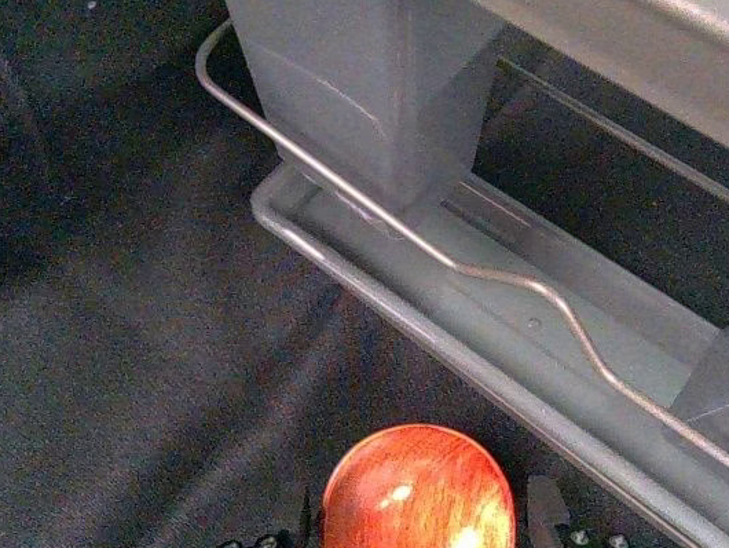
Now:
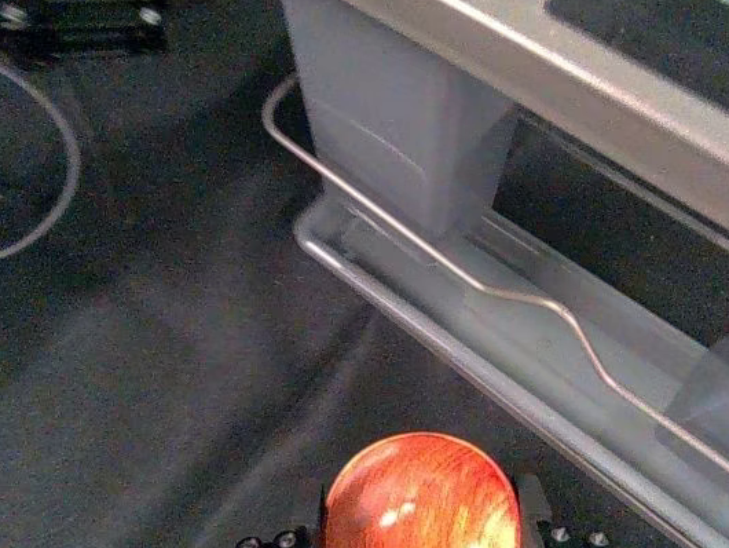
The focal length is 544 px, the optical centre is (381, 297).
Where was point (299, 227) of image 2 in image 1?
[256, 201]
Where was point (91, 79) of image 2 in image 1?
[23, 34]
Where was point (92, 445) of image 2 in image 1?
[29, 449]
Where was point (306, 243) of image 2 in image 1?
[264, 218]
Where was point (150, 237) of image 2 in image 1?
[91, 213]
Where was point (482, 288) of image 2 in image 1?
[455, 267]
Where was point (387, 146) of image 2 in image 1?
[335, 95]
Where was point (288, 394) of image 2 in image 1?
[247, 387]
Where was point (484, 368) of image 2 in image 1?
[465, 355]
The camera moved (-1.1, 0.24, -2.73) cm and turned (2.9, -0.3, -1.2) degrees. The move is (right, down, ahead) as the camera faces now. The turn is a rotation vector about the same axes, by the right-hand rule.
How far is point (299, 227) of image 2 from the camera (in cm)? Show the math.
In image 1: (256, 201)
Lens distortion: small
With the camera's turn undone = (256, 201) rotated by (-2.9, 0.3, 1.2) degrees = (262, 227)
Shift in x = 262 - 299 = -37 px
Pixels from centre = 262 - 381 = -119 px
Depth = (focal length × move right - pixels from centre × move ahead) / shift = (544 × (-1.1) - (-119) × (-2.73)) / (-37) = (-598.4 - 324.87) / (-37) = -923.27 / (-37) = 25.0 cm
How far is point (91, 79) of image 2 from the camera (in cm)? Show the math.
In image 1: (23, 34)
Lens distortion: small
With the camera's turn undone = (23, 34) rotated by (-2.9, 0.3, 1.2) degrees = (40, 61)
Shift in x = 40 - 91 = -51 px
Pixels from centre = 40 - 381 = -341 px
Depth = (focal length × move right - pixels from centre × move ahead) / shift = (544 × (-1.1) - (-341) × (-2.73)) / (-51) = (-598.4 - 930.93) / (-51) = -1529.33 / (-51) = 30.0 cm
